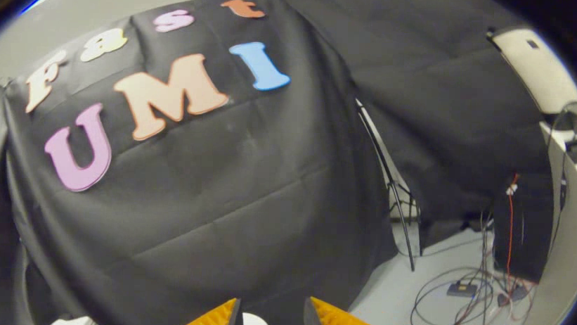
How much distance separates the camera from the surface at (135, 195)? approximately 59.1 centimetres
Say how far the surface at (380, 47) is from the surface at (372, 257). approximately 104.7 centimetres
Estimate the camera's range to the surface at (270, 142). approximately 76.8 centimetres
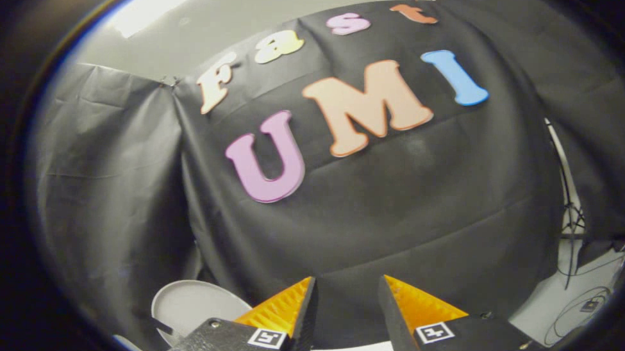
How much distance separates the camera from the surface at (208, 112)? approximately 82.1 centimetres
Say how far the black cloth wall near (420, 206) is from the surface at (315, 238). approximately 32.6 centimetres
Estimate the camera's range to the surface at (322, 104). approximately 63.4 centimetres
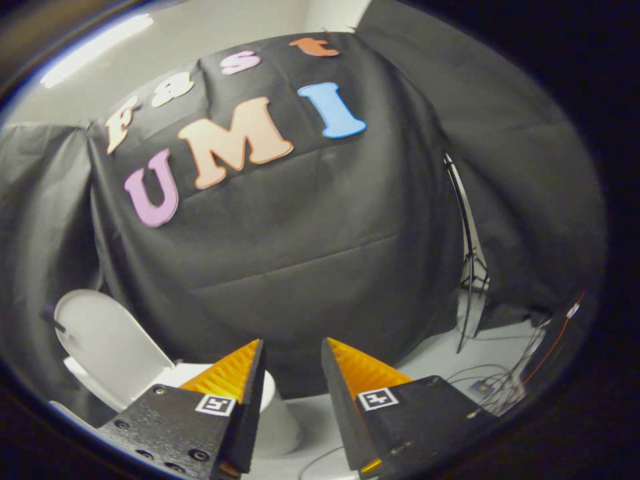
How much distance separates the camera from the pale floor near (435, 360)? approximately 62.4 centimetres
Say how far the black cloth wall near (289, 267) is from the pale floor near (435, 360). approximately 72.5 centimetres
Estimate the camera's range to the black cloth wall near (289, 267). approximately 65.0 centimetres
